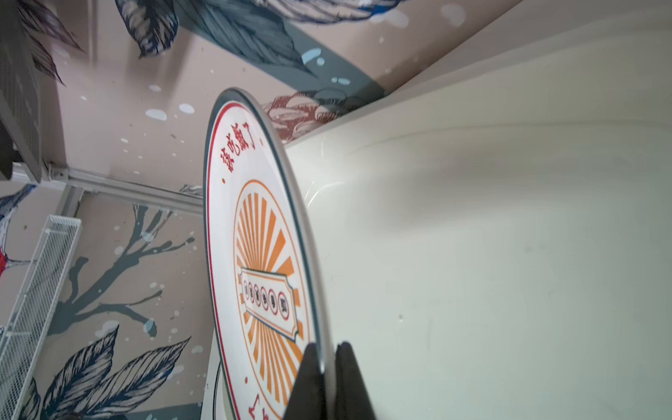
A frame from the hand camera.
[request] depth from camera for the sunburst plate seen at <261, 259>
(Unit: centimeters) Leave out the unit.
[reply] 15.3
[request] What's the distance from my viewpoint to the bin seen at <520, 250> in centimeters? Leave out the unit.
[reply] 21.1
[request] Find the distance between the point at <121, 54> and the camera. (Unit: centimeters) Leave out the unit.
[reply] 35.0
[request] Please verify whether the lens is less than 40 cm from the point at <3, 341>. (Y/N)
[reply] N
[request] does the camera sit more than 30 cm from the point at <483, 71>
(Y/N)
[reply] N
[request] The point at <139, 139> and the point at <132, 224>: which one is nearer to the camera?
[reply] point at <139, 139>
[request] Work out how far the point at <203, 417> is from the camera's viewpoint. (Unit: centimeters) Leave out the unit.
[reply] 64.5
[request] Check whether the distance from the camera to the point at <52, 191> exceeds 42 cm. (Y/N)
[reply] Y
